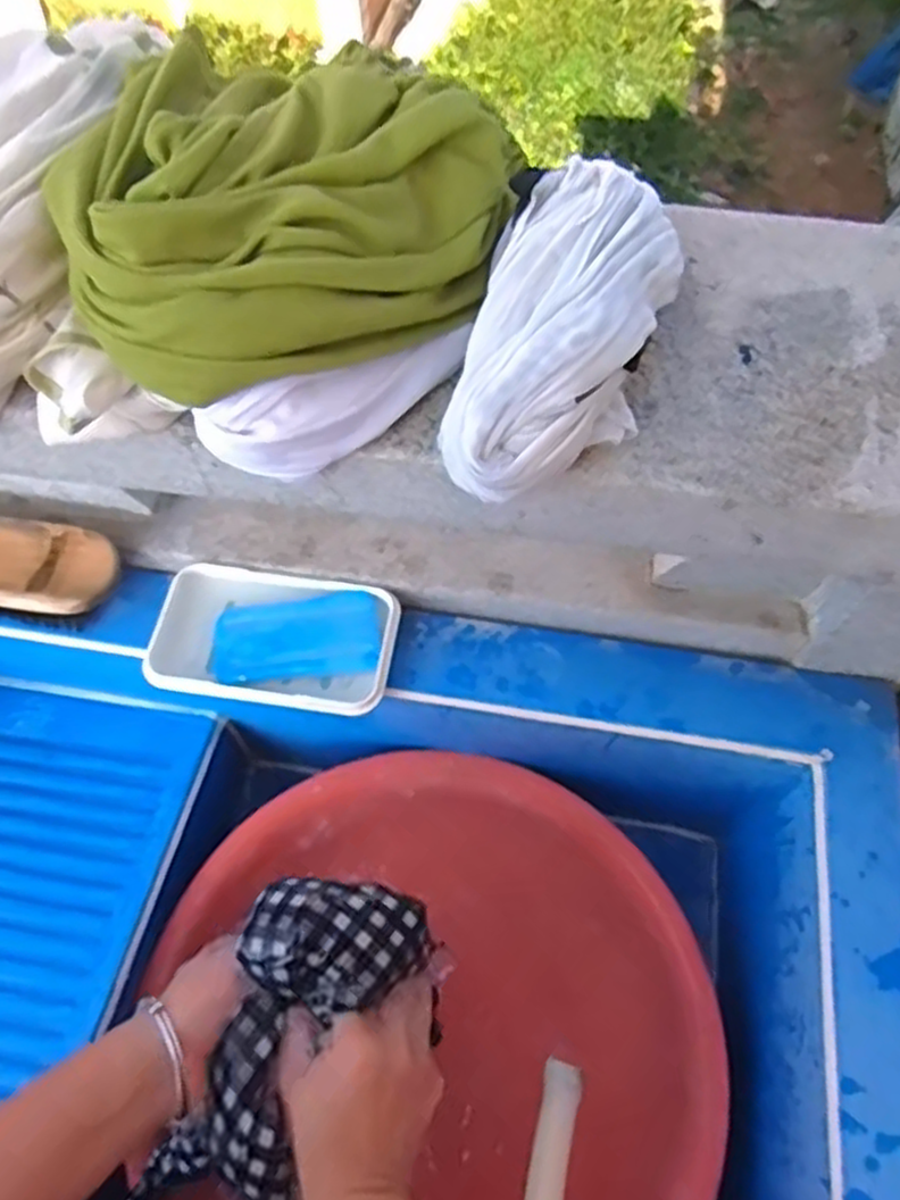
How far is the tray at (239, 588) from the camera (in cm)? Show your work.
Opposite edges: (154, 625), (392, 659)
True span ≈ 15.3 cm
Span in the image = √((392 − 154)² + (659 − 625)²) = 240 px
Focal length ≈ 830 px
Distance = focal length × true span / span in the image = 830 × 15.3 / 240 = 52.9 cm
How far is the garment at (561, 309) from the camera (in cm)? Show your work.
Opposite edges: (611, 161), (502, 503)
True span ≈ 15.5 cm
Span in the image = √((611 − 502)² + (503 − 161)²) = 359 px
Distance = focal length × true span / span in the image = 830 × 15.5 / 359 = 35.8 cm
